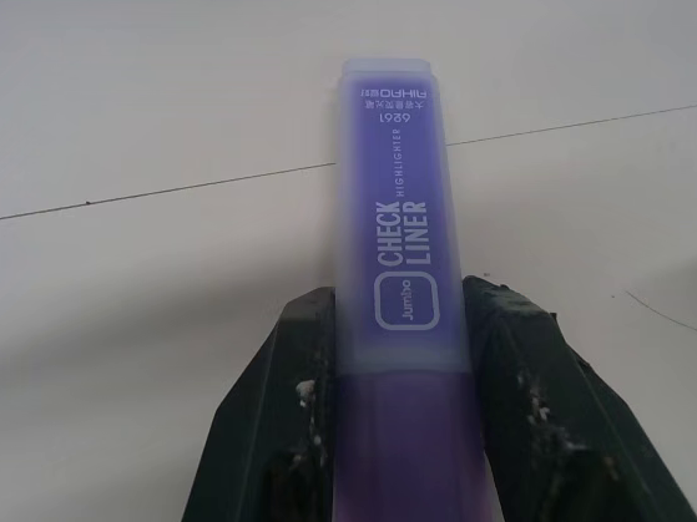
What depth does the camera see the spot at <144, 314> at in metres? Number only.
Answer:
0.112
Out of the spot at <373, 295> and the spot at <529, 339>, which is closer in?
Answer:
spot at <529, 339>
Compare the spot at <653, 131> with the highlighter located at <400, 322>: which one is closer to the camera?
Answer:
highlighter located at <400, 322>
